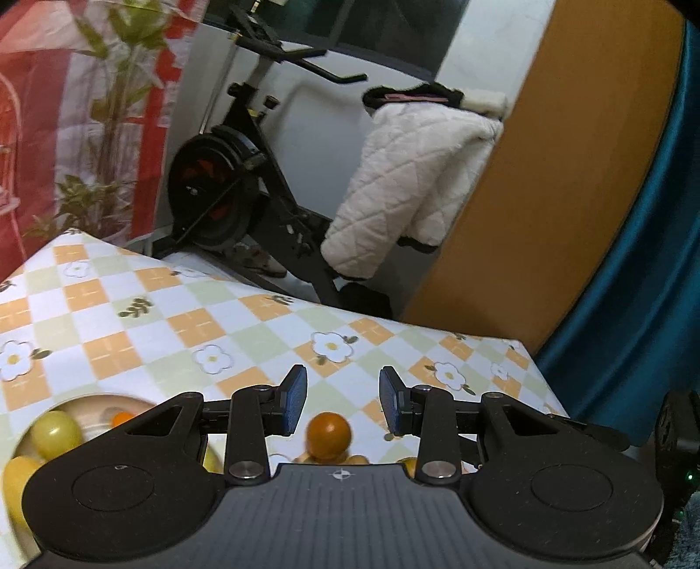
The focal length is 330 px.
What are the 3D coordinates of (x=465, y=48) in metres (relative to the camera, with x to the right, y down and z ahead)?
(0.443, -0.895, 0.862)

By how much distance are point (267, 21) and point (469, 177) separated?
1.26 metres

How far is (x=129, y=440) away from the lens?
0.206ft

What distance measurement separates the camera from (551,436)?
2.52 inches

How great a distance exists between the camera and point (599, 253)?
1.658ft

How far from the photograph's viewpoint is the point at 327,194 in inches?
50.60

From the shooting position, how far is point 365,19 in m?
1.02

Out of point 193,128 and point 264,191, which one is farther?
point 193,128

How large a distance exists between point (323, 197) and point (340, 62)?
22.41 inches

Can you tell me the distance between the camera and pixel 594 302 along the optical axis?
0.52 m

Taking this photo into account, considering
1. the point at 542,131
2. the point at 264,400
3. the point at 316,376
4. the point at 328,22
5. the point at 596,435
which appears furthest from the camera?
the point at 328,22

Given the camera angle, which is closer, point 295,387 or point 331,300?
point 295,387

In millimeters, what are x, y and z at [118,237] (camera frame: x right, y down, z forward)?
(-706, -189, 846)

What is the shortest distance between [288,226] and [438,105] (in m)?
0.53

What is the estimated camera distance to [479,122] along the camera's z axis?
67.9 centimetres

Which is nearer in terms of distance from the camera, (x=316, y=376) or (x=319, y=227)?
(x=316, y=376)

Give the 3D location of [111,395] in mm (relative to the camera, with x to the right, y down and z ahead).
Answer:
(-196, 84, 218)

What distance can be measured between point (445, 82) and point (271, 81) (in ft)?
2.36

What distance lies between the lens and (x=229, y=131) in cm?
100.8

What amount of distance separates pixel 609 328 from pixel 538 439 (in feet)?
2.19

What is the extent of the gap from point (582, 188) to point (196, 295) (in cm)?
68.5

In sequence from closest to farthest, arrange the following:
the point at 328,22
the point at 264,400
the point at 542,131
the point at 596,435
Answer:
the point at 264,400 < the point at 596,435 < the point at 542,131 < the point at 328,22

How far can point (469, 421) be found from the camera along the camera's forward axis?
95 mm
